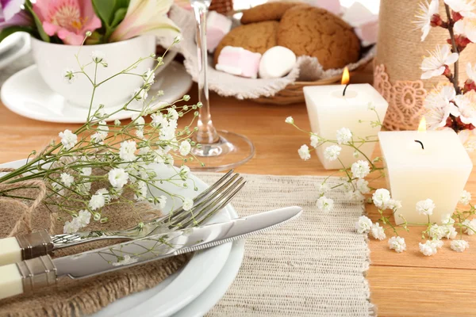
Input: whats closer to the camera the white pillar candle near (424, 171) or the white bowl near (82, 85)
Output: The white pillar candle.
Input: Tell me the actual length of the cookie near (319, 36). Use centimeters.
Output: 8.5 centimeters.
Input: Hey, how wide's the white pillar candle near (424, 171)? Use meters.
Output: 0.066 meters.
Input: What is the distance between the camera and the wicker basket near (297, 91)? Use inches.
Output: 34.8 inches.
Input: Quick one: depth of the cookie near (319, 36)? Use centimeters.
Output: 89.7 centimeters.
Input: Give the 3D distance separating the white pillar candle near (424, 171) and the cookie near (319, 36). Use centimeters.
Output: 24.9 centimeters.
